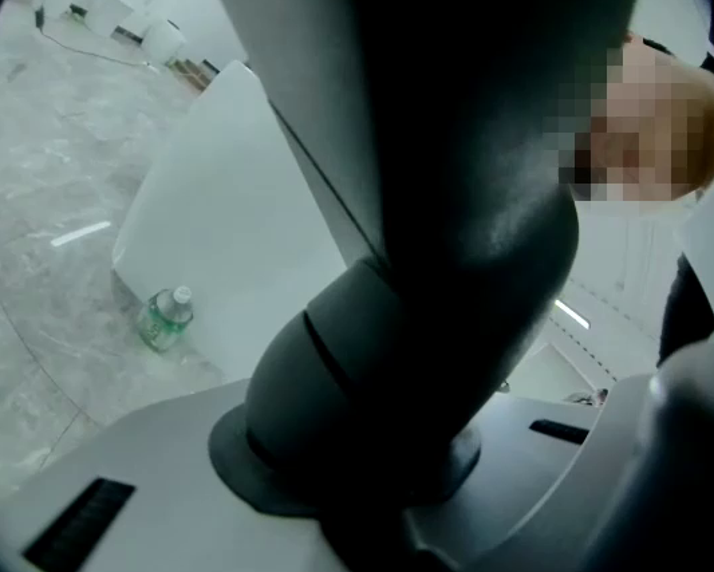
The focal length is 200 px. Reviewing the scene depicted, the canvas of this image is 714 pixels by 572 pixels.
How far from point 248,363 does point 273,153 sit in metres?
0.489

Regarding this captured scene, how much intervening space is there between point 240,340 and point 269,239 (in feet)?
0.881

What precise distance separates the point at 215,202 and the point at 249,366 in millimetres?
406

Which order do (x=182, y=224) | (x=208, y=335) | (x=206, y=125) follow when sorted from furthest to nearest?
(x=208, y=335)
(x=182, y=224)
(x=206, y=125)

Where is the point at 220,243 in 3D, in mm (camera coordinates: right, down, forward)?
(-253, -77, 325)

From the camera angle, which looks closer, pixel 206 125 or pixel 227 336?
pixel 206 125

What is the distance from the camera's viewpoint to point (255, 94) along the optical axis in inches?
8.61

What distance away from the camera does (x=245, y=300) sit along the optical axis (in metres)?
0.384

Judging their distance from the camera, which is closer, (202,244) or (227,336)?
(202,244)

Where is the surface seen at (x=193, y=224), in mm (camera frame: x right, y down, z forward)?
(-306, -112, 303)

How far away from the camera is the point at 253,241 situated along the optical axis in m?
0.332

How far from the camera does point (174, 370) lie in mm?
373

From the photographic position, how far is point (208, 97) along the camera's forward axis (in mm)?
206

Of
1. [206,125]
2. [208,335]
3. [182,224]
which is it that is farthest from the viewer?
[208,335]

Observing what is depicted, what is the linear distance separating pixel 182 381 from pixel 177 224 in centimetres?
37.4

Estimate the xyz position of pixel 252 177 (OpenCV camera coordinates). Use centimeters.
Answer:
(-17.1, -17.8, 28.2)

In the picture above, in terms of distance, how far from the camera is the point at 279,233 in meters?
0.330

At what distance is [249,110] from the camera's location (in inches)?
9.09

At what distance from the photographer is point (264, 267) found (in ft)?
1.165

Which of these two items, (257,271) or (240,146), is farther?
(257,271)

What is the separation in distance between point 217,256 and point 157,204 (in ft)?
0.567

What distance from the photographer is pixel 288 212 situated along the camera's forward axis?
315 millimetres

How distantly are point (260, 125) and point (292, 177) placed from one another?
104 millimetres
